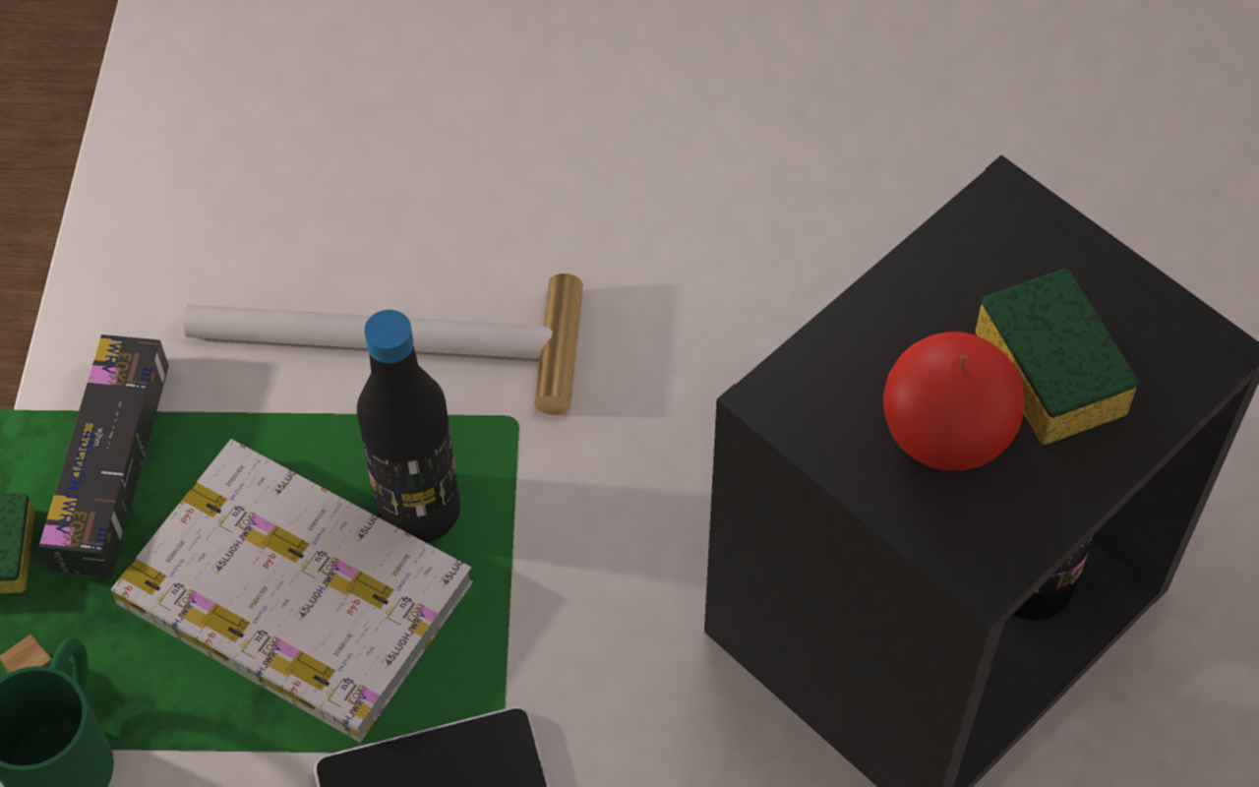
**Question:** How far does the bottle at (406,434) lie from the point of view of this shot (metres)?
**Answer:** 1.46

**Question:** Which is the closer of the two, the hammer at (427,335) or the sponge at (1058,355)?
**Answer:** sponge

**Question:** How far does the point at (8,107) lie from the point of view of this shot (metres)?
**Answer:** 2.79

**Question:** Tell me the distance from the viewpoint to the box at (104,456). Give it in metres.
**Answer:** 1.58

**Question:** What's the distance to the point at (205,583) from the camera position (metres)?
**Answer:** 1.54

**Question:** Need depth of the point at (729,771) from the camera. Give it in metres.
**Answer:** 1.49

